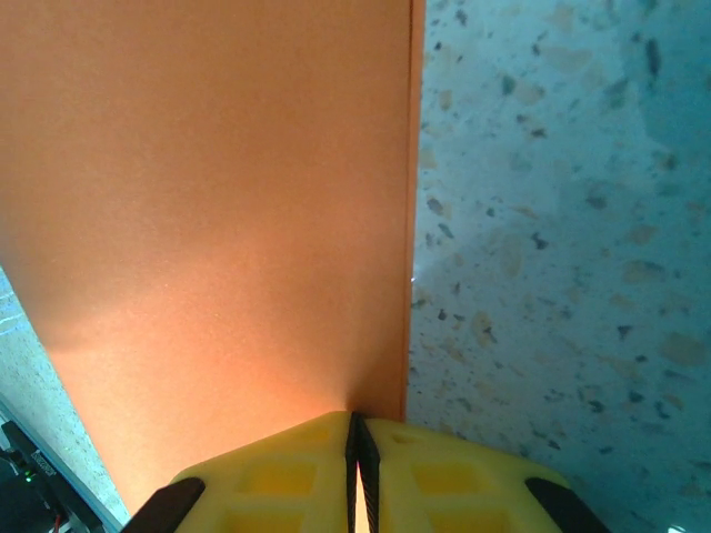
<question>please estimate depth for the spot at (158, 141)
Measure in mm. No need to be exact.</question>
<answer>85 millimetres</answer>
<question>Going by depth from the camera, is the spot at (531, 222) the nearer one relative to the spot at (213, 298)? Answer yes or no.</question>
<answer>Yes</answer>
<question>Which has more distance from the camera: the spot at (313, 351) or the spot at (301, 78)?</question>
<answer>The spot at (313, 351)</answer>
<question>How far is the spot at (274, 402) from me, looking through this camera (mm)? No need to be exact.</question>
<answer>101 millimetres</answer>
